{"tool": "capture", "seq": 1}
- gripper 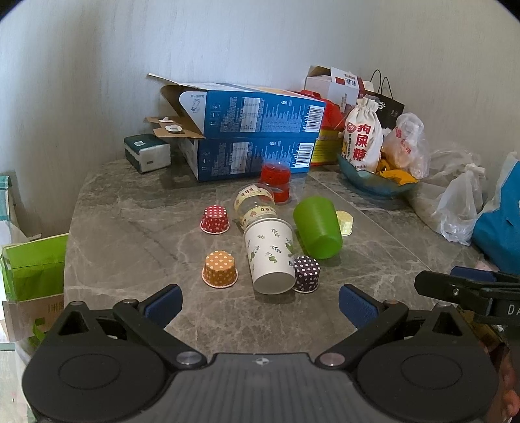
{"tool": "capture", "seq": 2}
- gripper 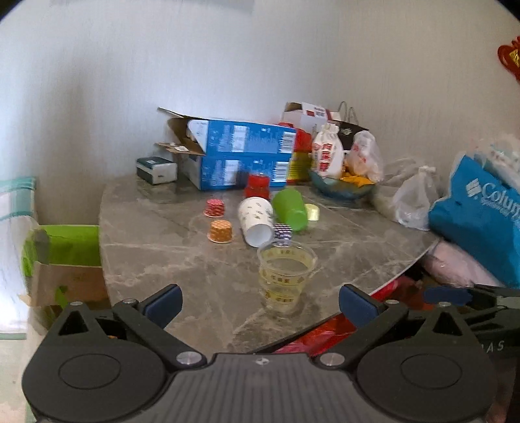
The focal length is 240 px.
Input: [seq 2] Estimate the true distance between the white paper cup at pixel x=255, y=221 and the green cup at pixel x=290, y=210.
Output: 10.5cm
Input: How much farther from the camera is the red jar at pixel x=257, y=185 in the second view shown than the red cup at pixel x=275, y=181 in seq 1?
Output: 16.8cm
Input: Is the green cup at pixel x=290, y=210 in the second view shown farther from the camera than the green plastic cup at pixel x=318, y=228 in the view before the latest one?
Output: yes
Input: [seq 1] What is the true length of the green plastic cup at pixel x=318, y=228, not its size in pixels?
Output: 10.3cm
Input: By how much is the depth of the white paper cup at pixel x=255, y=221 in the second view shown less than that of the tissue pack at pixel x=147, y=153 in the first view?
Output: 9.1cm
